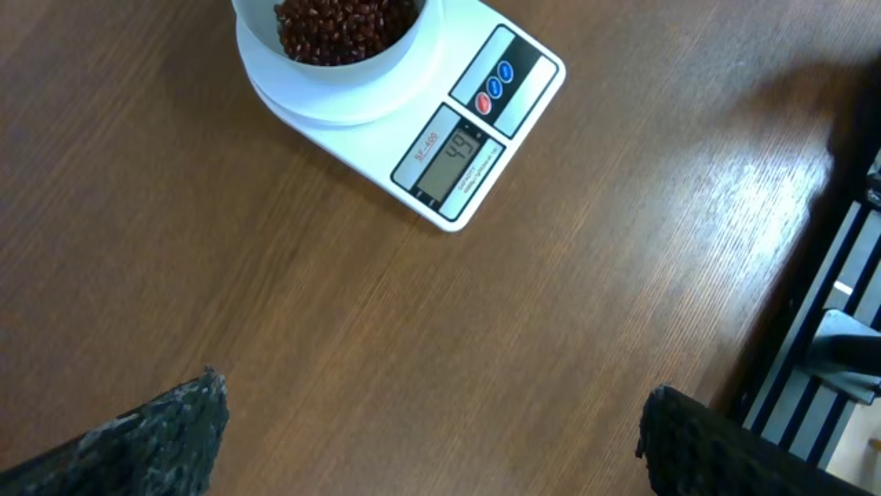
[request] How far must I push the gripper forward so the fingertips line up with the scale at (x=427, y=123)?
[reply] The scale at (x=427, y=123): 25 centimeters.
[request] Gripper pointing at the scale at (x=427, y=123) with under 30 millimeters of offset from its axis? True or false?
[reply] True
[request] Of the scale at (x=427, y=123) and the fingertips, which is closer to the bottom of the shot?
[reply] The fingertips are nearer the bottom of the shot than the scale at (x=427, y=123).
